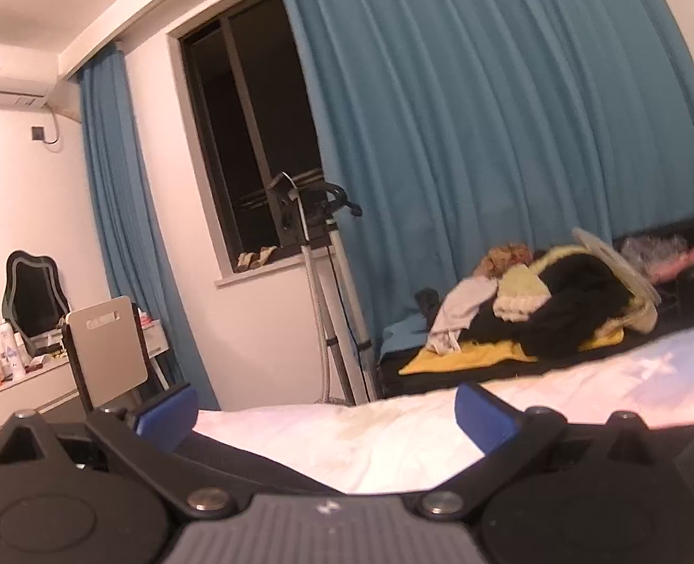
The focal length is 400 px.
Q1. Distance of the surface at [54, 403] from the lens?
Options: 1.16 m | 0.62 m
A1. 1.16 m

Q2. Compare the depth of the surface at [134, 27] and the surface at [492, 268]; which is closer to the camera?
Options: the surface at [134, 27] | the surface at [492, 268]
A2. the surface at [492, 268]

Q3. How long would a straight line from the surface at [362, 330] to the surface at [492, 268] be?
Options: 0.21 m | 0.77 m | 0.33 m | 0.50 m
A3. 0.50 m

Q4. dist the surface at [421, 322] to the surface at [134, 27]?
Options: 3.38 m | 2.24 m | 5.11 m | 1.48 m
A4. 2.24 m

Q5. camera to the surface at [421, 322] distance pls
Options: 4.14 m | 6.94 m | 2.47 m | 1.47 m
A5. 1.47 m

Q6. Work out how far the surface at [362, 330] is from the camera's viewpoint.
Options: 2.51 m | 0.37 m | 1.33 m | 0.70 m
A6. 1.33 m

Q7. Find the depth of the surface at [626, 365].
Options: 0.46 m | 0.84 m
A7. 0.46 m

